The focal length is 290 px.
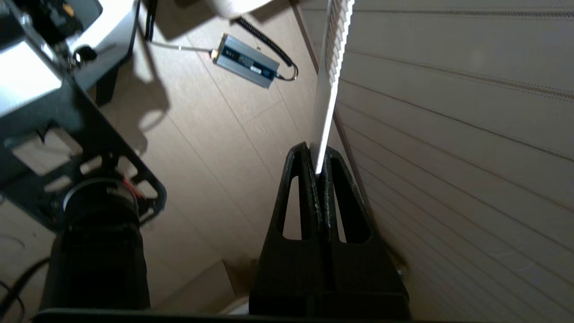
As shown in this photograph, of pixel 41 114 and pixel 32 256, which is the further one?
pixel 32 256

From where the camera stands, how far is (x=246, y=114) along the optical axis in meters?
1.14

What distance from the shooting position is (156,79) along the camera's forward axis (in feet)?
3.21

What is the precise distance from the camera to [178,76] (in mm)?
998

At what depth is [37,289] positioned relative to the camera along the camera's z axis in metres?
1.11

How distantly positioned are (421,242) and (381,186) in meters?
0.29

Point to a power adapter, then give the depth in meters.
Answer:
(246,63), 1.029 meters

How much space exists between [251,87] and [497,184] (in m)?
0.84

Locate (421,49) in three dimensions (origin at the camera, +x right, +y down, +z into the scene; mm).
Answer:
(297, -245, 639)

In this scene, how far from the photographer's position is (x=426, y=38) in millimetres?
609

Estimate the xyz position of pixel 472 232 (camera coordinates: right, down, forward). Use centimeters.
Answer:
(55.6, 22.1, 86.1)

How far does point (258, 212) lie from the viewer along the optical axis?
135.5 centimetres

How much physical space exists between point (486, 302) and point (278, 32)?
1.23 metres

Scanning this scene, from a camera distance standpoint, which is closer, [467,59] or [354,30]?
[467,59]

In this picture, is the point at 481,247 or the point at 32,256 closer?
the point at 481,247

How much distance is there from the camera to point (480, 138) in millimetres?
632

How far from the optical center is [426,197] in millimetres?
980

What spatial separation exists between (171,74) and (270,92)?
14.28 inches
